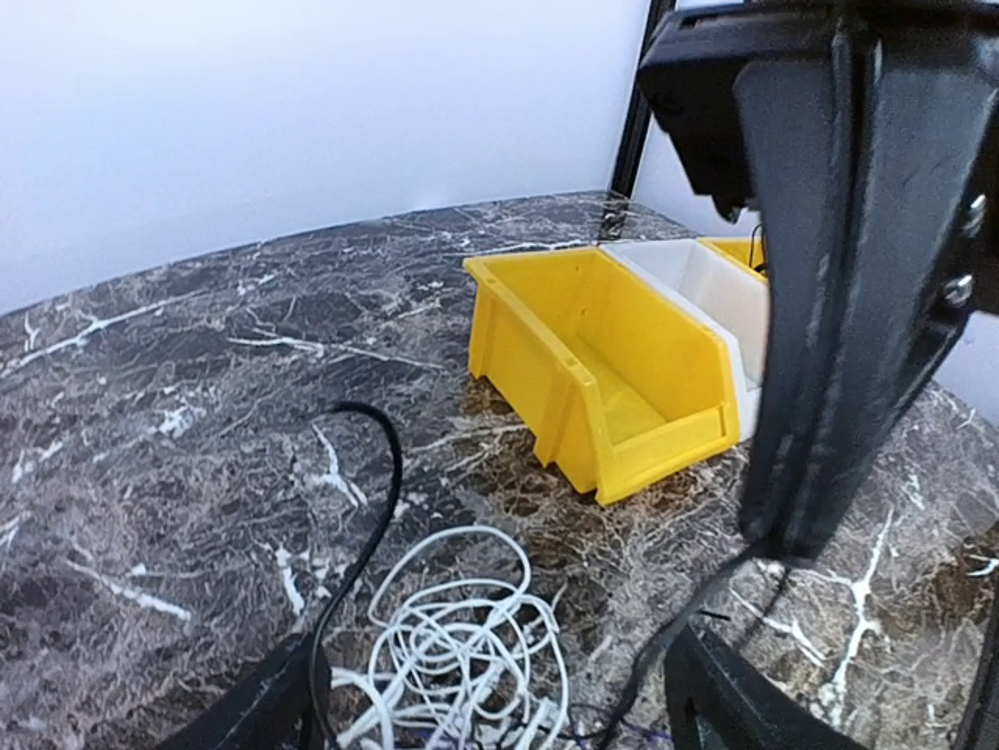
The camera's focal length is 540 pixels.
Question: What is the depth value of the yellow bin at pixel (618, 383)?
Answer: About 395 mm

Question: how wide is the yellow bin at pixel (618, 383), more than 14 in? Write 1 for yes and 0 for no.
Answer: 0

